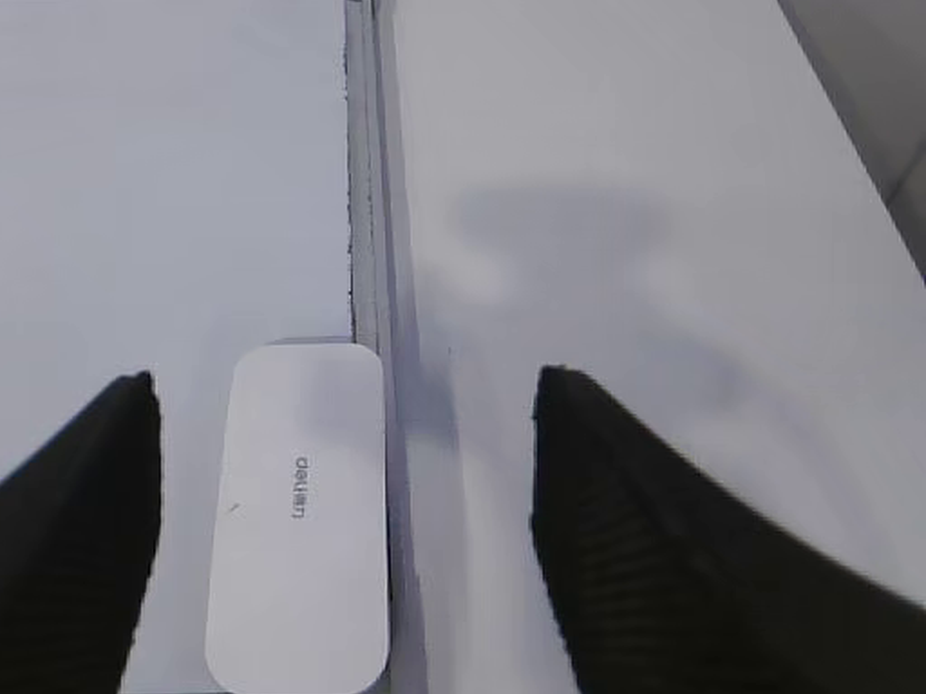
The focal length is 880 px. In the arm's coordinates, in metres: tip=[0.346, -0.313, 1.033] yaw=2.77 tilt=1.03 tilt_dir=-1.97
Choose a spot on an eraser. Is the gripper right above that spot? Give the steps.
Eraser: at (299, 546)
Going straight down, the gripper lands at: (299, 678)
Offset right in the image ≈ -0.001 m
Offset up in the image ≈ 0.040 m
Image right, in the arm's axes = (cos(yaw), sin(yaw)) = (cos(2.77), sin(2.77)) = (-0.932, 0.363)
Image up, in the arm's axes = (-sin(yaw), cos(yaw)) = (-0.363, -0.932)
Move = offset right × image right + offset up × image up = -0.001 × (-0.932, 0.363) + 0.040 × (-0.363, -0.932) = (-0.014, -0.038) m
Goal = tip + move = (0.346, -0.313) + (-0.014, -0.038) = (0.332, -0.351) m
Length of the move = √((-0.014)² + (-0.038)²) = 0.040 m
Lined up (within 0.02 m)? 0.040 ≥ 0.02, so no
